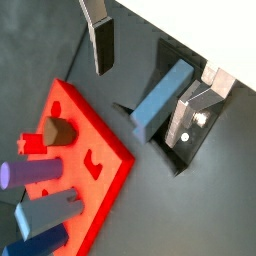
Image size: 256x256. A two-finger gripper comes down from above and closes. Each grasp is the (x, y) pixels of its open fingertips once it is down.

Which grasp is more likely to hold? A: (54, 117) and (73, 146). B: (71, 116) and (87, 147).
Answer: A

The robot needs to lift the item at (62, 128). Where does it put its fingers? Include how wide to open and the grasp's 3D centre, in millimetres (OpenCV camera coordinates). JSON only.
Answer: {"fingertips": [[54, 111], [73, 154]], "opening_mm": 89, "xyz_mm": [-120, 3, 304]}

